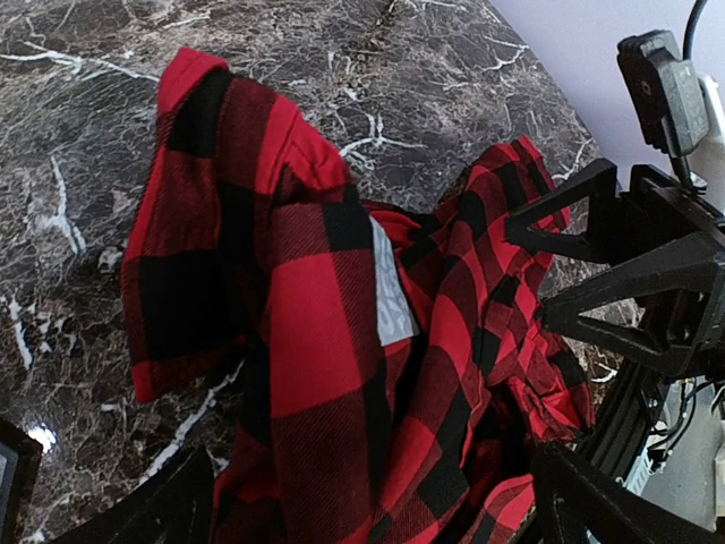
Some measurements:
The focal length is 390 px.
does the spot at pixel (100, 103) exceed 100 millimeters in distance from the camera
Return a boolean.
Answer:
true
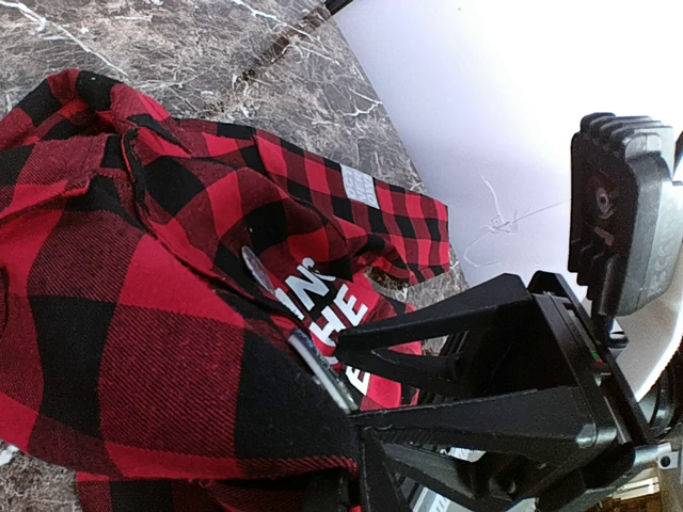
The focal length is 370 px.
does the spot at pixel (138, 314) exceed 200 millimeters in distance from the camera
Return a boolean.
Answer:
false
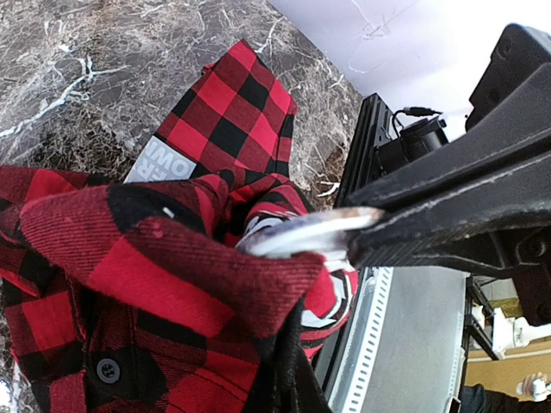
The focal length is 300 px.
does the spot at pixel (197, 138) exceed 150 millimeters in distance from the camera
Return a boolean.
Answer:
true
